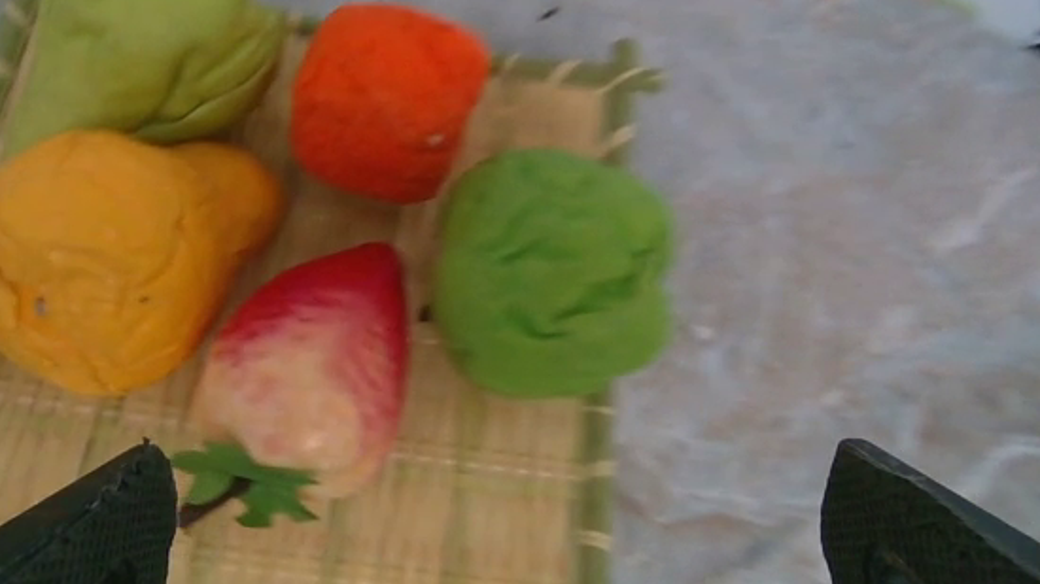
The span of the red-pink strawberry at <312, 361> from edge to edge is 45 millimeters.
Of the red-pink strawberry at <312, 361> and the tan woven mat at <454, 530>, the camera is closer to the red-pink strawberry.
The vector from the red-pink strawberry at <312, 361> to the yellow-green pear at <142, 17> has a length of 99 millimeters.
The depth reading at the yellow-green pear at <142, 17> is 188 millimeters.
